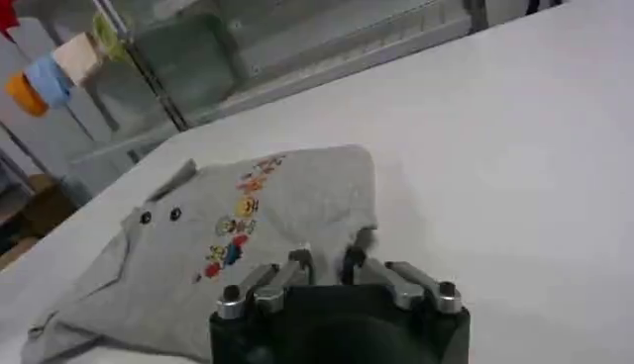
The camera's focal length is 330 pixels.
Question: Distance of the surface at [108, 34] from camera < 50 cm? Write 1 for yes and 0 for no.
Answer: 0

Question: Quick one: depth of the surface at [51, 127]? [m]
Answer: 2.054

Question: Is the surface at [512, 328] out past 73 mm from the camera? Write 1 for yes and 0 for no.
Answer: 1

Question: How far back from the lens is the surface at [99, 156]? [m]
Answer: 1.562

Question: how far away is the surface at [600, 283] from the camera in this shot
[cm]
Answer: 14.9

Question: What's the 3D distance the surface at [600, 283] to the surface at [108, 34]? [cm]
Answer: 139.1

